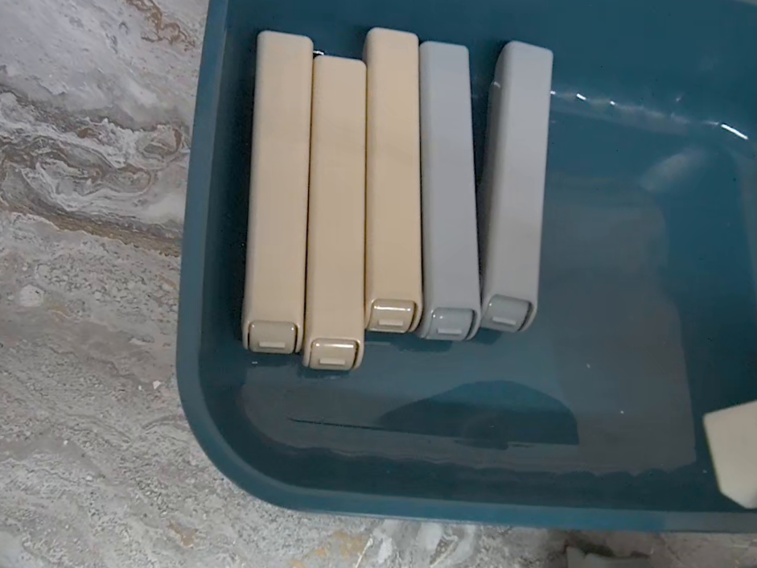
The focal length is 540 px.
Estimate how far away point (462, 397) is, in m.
0.275
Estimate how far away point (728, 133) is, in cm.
33.0
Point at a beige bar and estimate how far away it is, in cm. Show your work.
Location: (337, 174)
Endpoints: (332, 369), (341, 58)
Apparent size = sqrt((341 - 332)^2 + (369 - 58)^2) = 311 px
Real size ≈ 14.1 cm
Depth = focal length * real size / apparent size = 540 * 14.1 / 311 = 24.5 cm
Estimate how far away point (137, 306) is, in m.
0.262
